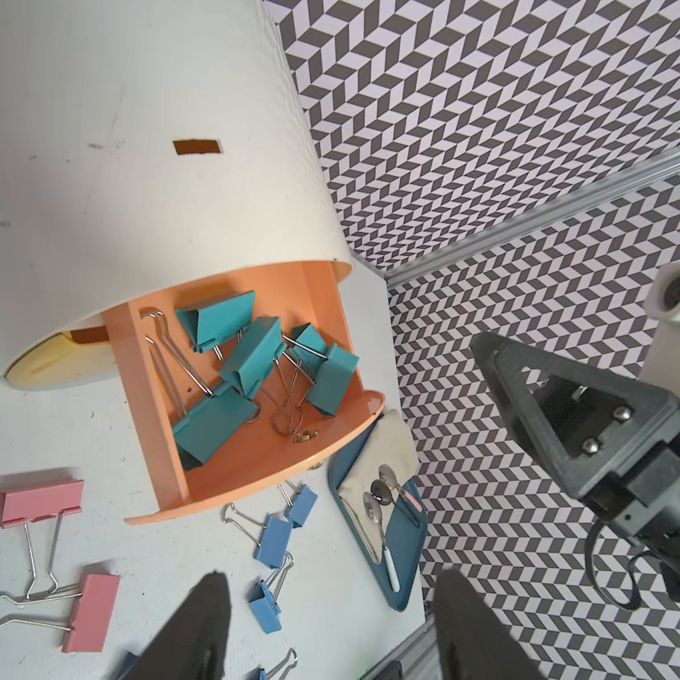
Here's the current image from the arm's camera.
How long do you think the teal binder clips at pixel (250, 353) is? A rough figure will do. Say it as you would aloud.
=> two inches
How far away from the viewer does the teal binder clips at pixel (250, 353) sit? A rough figure will do. Say it as you would aloud.
=> ten inches
